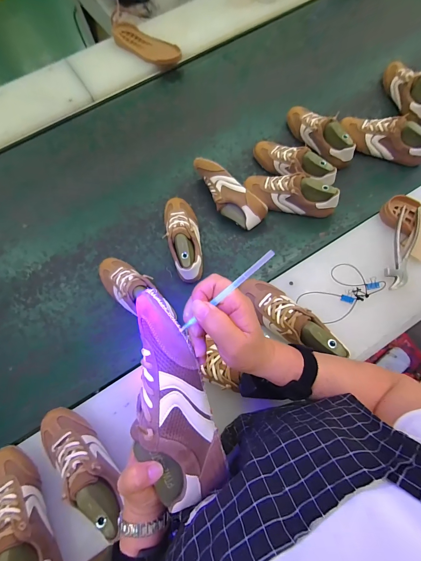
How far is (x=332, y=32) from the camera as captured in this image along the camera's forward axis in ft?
3.323

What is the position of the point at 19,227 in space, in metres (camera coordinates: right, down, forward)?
(-0.553, -0.154, 0.772)

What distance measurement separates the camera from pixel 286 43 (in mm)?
1037

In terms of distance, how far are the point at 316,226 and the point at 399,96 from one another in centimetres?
53.2

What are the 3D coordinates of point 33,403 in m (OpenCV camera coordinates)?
(-0.403, 0.281, 0.609)

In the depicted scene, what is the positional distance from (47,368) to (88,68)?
1006 mm

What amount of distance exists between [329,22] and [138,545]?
5.182 ft

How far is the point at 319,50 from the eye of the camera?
38.77 inches

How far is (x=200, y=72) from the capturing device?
964 mm

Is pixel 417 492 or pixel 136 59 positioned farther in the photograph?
pixel 136 59

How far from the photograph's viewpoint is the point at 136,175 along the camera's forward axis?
82.0cm

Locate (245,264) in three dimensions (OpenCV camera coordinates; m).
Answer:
(0.093, -0.041, 0.699)

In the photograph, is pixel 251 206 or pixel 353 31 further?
pixel 353 31

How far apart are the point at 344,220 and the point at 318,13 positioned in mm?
940

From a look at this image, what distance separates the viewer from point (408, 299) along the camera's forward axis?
1.897ft

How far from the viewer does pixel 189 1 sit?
1.069 m

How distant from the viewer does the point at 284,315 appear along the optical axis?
1.706 ft

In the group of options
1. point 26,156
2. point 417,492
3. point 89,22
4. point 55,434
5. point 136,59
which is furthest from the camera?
point 89,22

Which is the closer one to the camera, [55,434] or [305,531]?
[305,531]

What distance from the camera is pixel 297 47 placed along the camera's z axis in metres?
1.022

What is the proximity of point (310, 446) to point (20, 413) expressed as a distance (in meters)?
0.654

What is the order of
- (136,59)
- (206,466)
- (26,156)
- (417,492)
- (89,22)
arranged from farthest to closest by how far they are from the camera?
(89,22)
(136,59)
(26,156)
(206,466)
(417,492)

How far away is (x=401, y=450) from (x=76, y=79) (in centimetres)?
125.4
